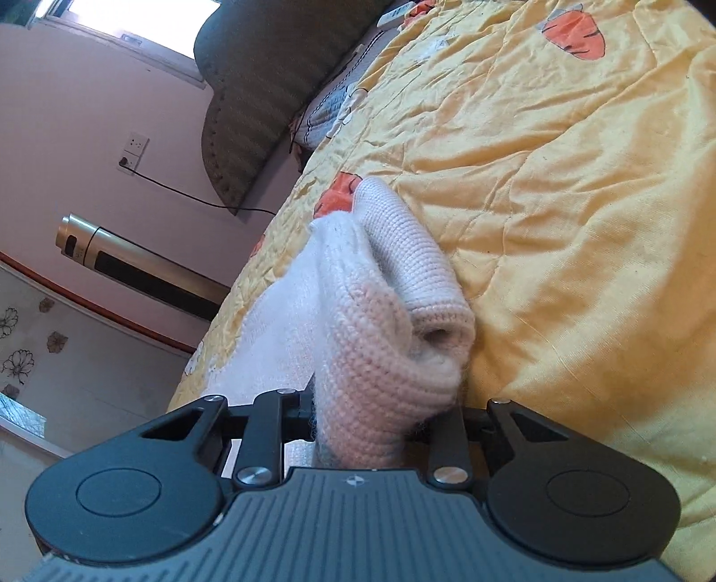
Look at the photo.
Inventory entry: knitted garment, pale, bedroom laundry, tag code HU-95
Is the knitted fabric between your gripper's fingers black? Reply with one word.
No
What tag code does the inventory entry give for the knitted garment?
The tag code is HU-95.
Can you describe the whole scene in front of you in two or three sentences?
My gripper is holding a bunched-up piece of pale knitted fabric over a bed with a wrinkled yellow cover that has orange-red printed shapes on it. Behind the bed are a curved grey-brown headboard, a pale wall with a socket and cable, and a long metallic and black object. A bright window is at the top, and the whole view is tilted.
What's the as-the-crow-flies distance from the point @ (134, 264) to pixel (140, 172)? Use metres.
0.524
